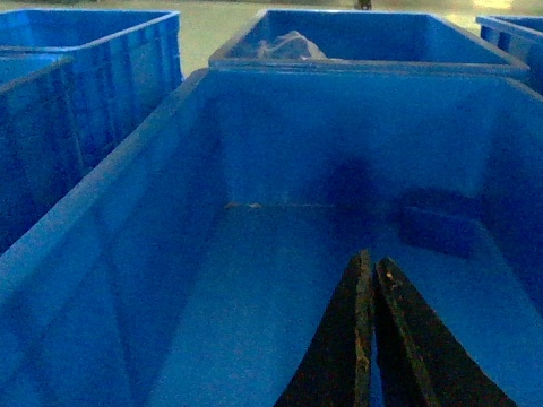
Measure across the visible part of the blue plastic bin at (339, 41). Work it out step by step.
Actual size ≈ 34.1 cm
Endpoints: (233, 37), (494, 47)
Apparent size = √((494 - 233)² + (47 - 37)²) = 261 px
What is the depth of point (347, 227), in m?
0.477
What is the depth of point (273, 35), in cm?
88.3
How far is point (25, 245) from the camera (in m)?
0.178
